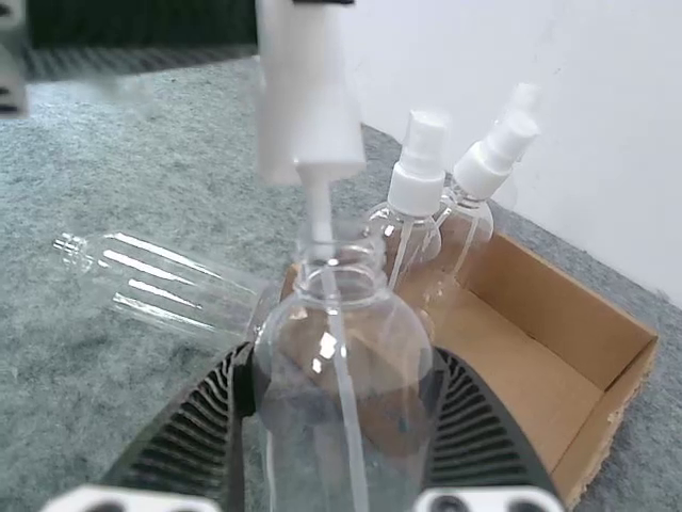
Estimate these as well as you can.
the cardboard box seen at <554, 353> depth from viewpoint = 34 cm.
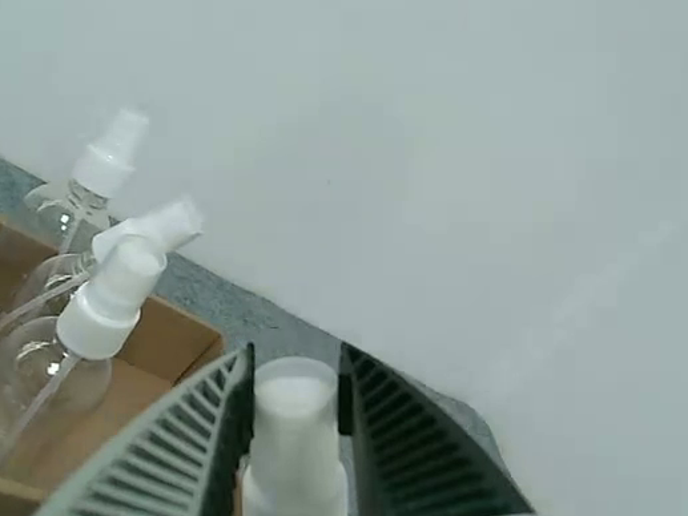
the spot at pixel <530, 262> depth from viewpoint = 68 cm.
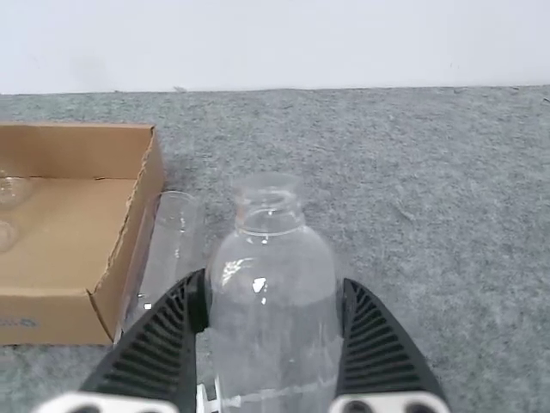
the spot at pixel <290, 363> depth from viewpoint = 13 cm.
